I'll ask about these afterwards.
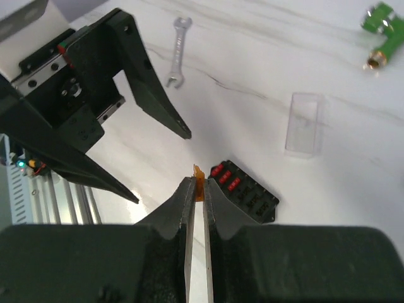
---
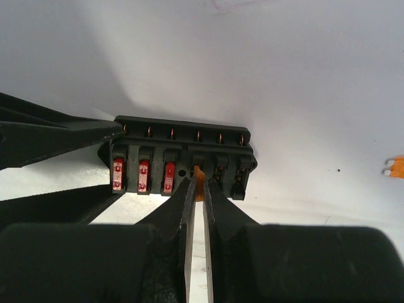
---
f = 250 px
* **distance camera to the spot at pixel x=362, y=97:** 181 mm
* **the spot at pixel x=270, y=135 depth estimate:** 186 mm
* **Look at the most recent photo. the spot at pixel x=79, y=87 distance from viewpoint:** 159 mm
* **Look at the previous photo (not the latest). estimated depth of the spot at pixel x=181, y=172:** 390 mm
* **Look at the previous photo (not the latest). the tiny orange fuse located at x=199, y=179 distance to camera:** 141 mm
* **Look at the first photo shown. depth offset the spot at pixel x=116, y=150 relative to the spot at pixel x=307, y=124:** 73 mm
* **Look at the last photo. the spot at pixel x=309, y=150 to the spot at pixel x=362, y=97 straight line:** 53 mm
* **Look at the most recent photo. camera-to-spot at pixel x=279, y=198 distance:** 212 mm
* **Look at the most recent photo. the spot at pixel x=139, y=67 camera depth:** 157 mm
